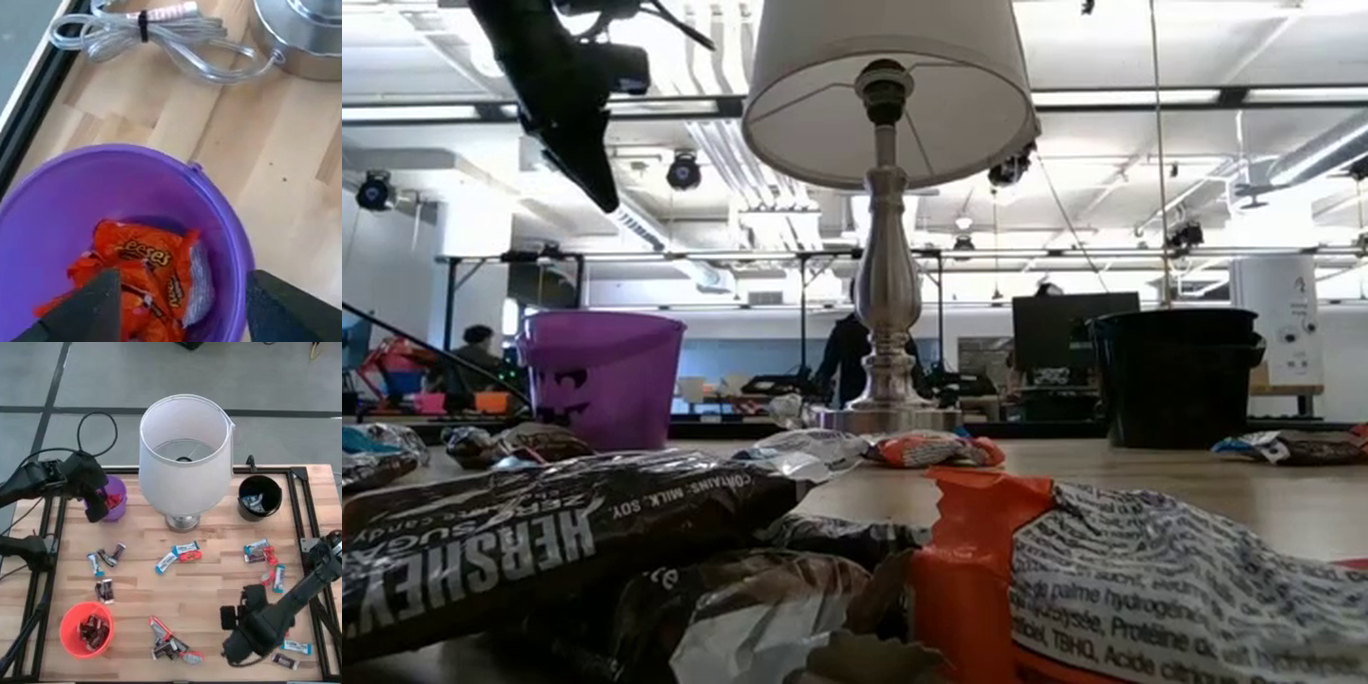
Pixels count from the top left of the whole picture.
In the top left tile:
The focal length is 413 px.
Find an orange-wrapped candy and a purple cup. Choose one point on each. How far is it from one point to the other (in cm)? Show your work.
Orange-wrapped candy: at (144, 280), depth ≈ 29.1 cm
Purple cup: at (10, 249), depth ≈ 24.4 cm
Gap across the image ≈ 8.3 cm
Depth gap = 29.1 − 24.4 = 4.7 cm
Total distance = √(gap across the image² + depth gap²) = √(8.3² + 4.7²) = 9.5 cm
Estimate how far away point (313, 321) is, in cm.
7.5
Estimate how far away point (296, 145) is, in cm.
31.6
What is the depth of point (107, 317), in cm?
8.3
